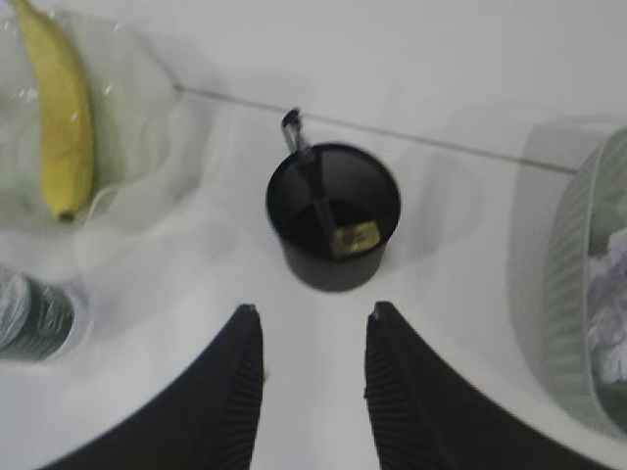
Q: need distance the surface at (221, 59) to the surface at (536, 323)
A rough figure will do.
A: approx. 36 cm
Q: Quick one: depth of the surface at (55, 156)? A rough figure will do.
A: approx. 38 cm
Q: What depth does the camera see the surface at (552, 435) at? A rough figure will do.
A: approx. 34 cm
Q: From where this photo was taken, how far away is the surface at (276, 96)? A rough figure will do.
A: approx. 44 cm
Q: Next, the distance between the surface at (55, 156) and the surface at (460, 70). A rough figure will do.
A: approx. 35 cm
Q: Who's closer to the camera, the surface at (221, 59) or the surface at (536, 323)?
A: the surface at (536, 323)
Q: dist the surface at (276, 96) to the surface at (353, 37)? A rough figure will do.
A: approx. 10 cm
